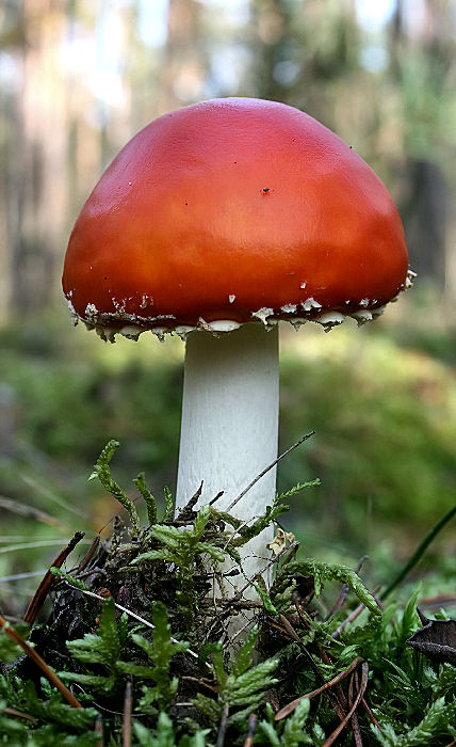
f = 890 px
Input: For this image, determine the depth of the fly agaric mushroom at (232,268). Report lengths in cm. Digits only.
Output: 17.6
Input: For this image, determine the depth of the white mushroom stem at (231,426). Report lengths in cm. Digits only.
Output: 20.9
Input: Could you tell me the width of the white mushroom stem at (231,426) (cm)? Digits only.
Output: 2.2
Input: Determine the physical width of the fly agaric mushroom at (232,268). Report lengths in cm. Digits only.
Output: 7.1
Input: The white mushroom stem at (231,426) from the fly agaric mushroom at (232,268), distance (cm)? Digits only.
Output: 4.7
